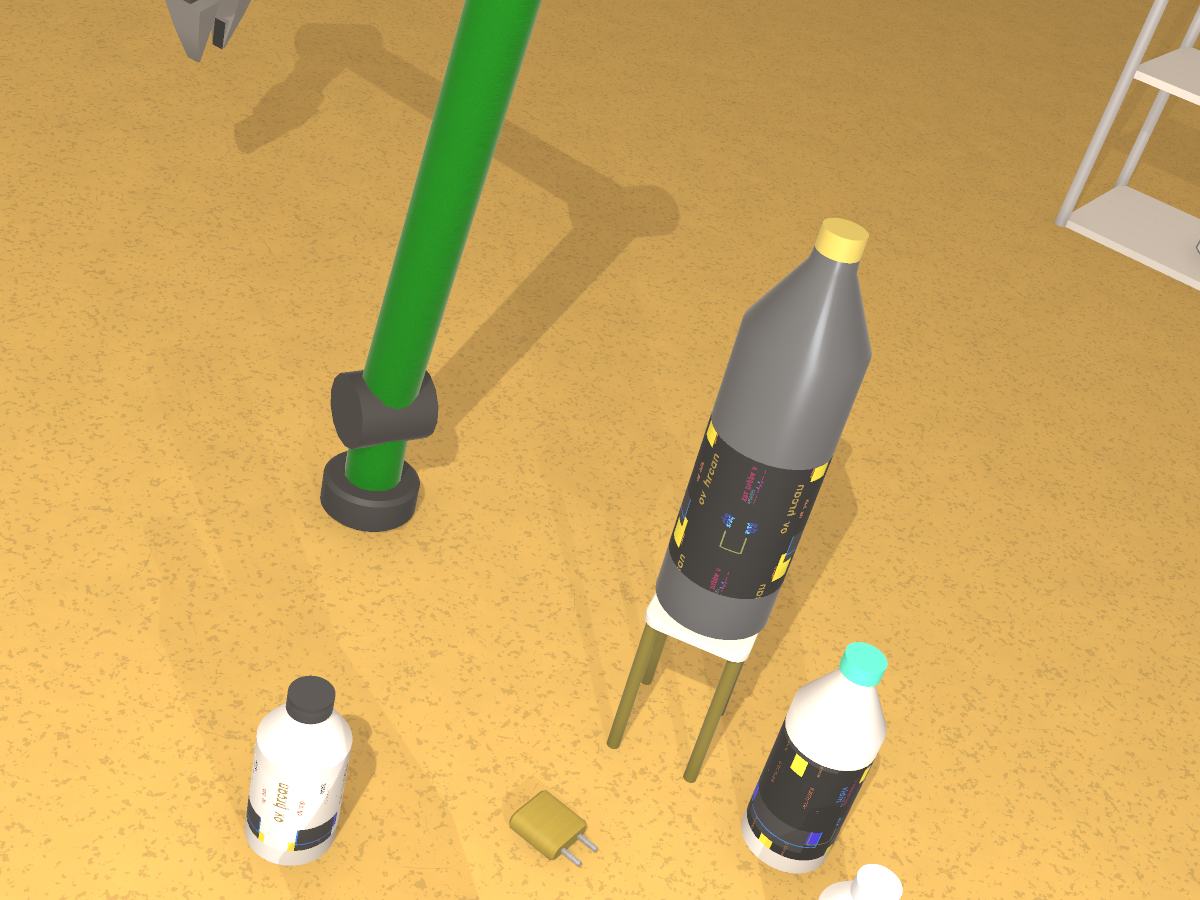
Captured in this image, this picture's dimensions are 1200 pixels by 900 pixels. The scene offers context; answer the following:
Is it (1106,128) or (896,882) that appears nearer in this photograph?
(896,882)

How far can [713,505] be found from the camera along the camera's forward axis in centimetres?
95.4

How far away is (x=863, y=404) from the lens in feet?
5.337

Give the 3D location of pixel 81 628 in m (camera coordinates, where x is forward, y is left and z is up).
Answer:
(1.064, 0.397, -0.137)

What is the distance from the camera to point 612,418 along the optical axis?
4.850 ft

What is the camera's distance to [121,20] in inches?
81.28

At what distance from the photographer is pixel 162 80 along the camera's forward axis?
192.3 centimetres

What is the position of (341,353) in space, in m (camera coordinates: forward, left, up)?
(1.462, 0.272, 0.101)

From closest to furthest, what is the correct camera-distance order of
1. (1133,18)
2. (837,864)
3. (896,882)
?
(896,882) < (837,864) < (1133,18)

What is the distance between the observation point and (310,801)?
0.900 meters

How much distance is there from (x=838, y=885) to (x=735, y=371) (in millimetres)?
342

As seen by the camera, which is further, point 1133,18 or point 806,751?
point 1133,18

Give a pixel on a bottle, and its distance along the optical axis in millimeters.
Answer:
(769, 442), 911 millimeters

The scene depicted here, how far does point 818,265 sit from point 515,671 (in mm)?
445

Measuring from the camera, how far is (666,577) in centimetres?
101.3

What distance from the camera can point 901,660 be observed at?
1258mm

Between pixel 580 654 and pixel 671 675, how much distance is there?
79 mm

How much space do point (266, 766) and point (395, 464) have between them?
15.11 inches
